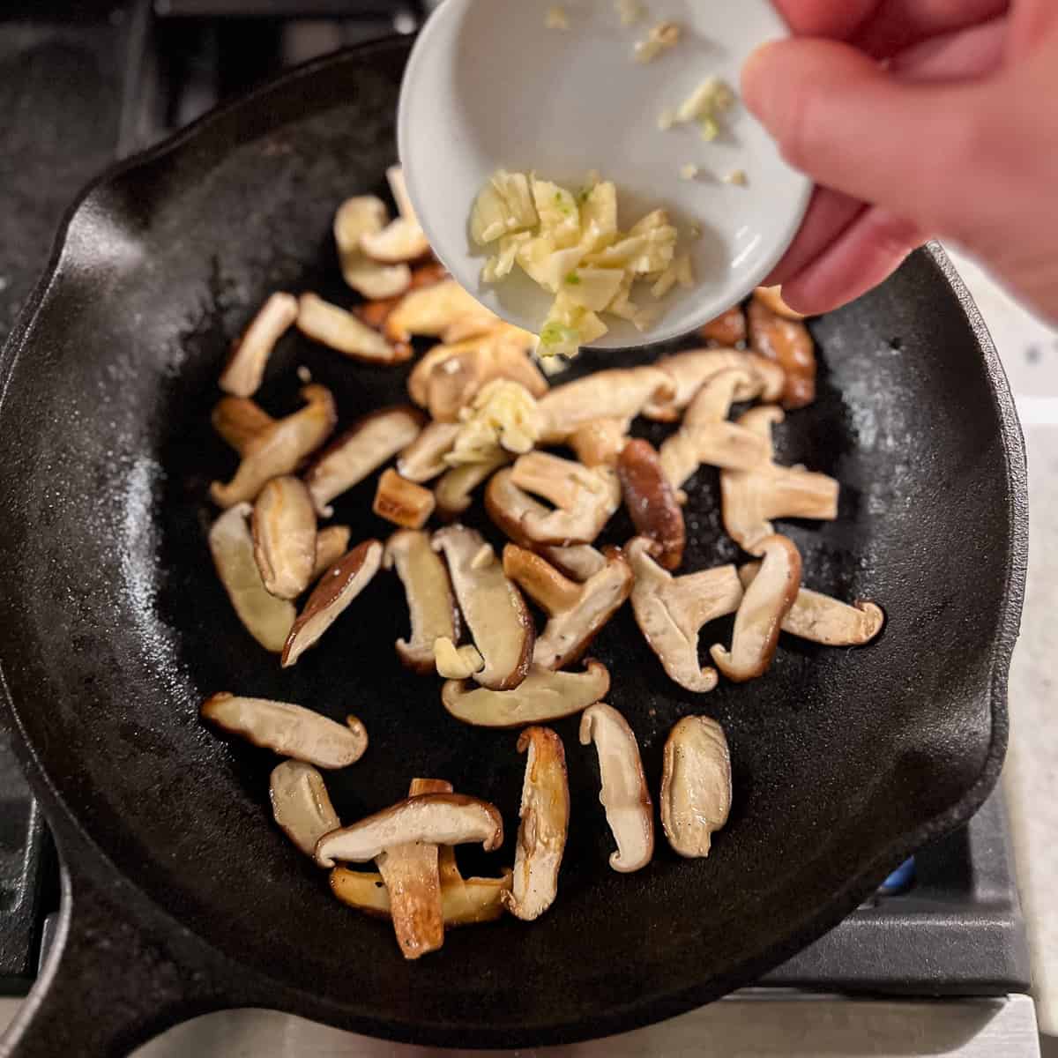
The browned mushroom slice at pixel 540,824 has a depth from the camera of 40.5 cm.
Seen from the camera, the surface at 664,658 lies at a depth of 43.2 cm.
The 3D distance between the surface at 674,264 and the browned mushroom slice at pixel 540,824 comes to 15.5 cm.
The surface at 674,264 sits 39.9 cm from the camera.
